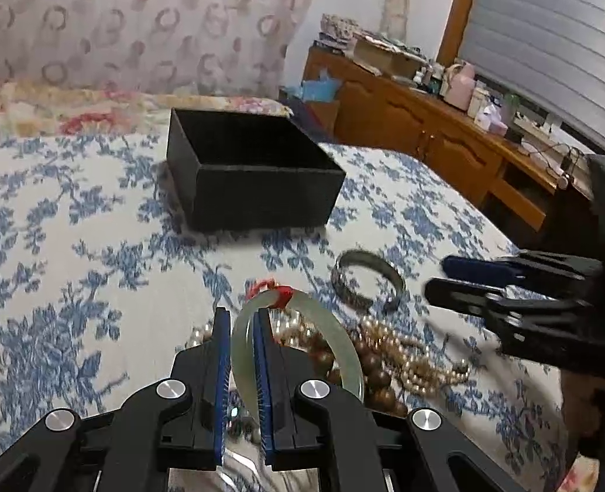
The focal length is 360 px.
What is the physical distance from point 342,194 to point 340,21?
2191 mm

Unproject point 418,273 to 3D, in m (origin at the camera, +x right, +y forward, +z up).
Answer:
(0.108, 0.322, -0.026)

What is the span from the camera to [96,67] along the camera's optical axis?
1608mm

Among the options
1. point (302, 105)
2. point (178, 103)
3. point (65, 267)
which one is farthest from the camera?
point (302, 105)

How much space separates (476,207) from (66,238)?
1500mm

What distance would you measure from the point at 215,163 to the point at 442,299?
266 millimetres

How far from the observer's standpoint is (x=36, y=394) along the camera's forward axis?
5.24 inches

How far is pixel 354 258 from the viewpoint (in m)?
0.30

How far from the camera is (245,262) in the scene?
26.4 cm

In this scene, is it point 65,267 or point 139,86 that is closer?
point 65,267

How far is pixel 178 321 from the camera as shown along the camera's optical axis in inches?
8.01

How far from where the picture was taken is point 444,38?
1.77 metres

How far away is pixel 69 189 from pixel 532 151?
1793 millimetres

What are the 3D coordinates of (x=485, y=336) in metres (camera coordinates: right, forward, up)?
(0.163, 0.280, -0.079)

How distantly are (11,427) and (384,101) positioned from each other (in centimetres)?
193.0

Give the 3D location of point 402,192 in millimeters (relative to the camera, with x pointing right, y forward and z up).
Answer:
(131, 455, 67)

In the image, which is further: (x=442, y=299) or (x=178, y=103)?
(x=178, y=103)

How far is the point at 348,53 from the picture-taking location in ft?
6.40

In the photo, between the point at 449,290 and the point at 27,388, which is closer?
the point at 27,388

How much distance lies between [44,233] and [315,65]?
2.29m

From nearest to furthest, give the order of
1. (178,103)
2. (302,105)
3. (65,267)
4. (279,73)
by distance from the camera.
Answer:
(65,267) < (178,103) < (302,105) < (279,73)

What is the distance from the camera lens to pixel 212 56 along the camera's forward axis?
1923mm

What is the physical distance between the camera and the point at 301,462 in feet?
0.21
